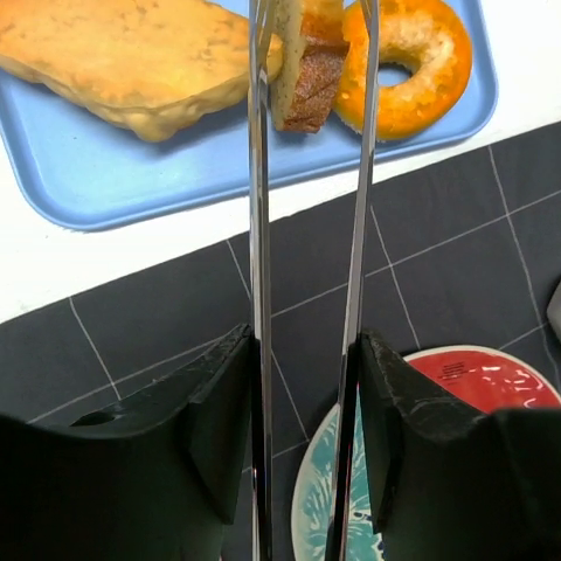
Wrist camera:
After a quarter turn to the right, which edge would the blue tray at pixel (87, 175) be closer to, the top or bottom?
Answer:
Top
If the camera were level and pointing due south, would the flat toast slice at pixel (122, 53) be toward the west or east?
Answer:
East
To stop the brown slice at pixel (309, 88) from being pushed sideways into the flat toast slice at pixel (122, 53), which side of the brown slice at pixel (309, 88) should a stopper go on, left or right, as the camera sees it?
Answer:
Left
